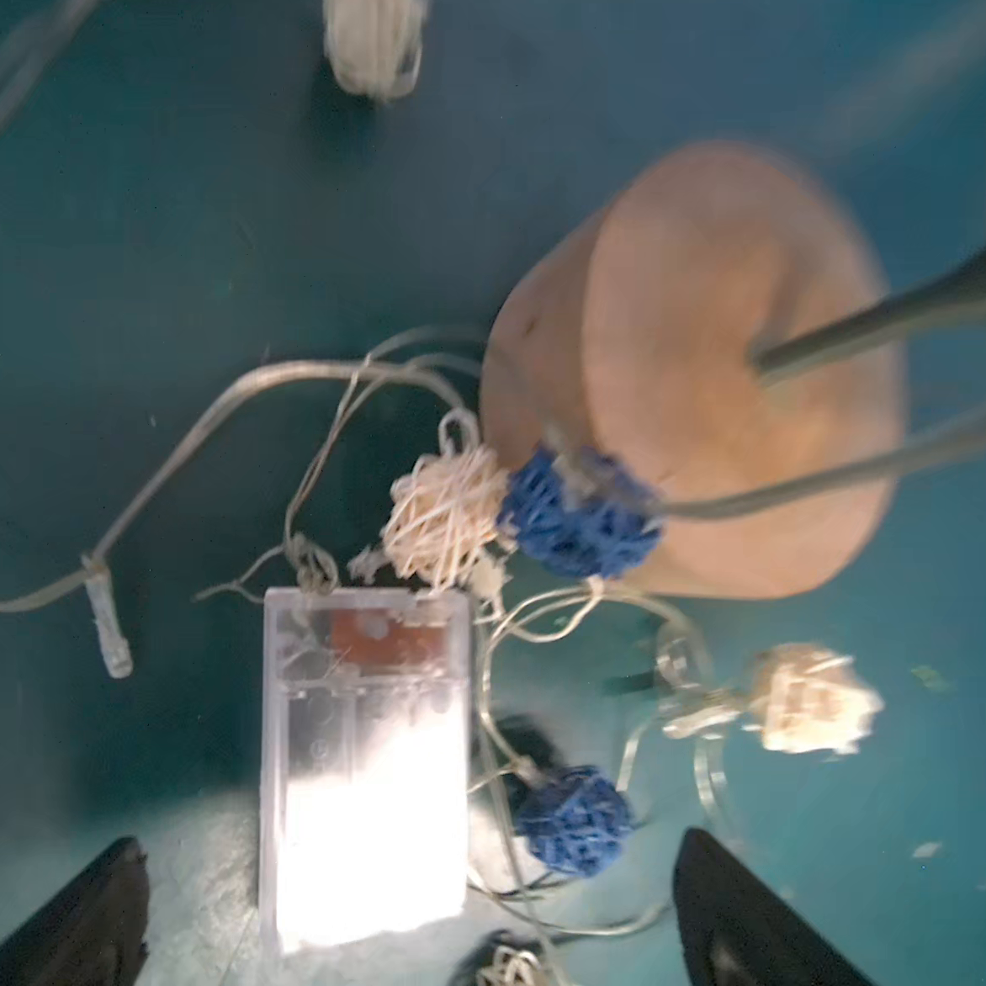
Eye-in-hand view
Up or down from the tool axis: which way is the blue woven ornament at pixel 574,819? down
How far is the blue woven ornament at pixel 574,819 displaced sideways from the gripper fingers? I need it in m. right: 0.044
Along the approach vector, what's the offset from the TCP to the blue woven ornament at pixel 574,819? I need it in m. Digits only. 0.038
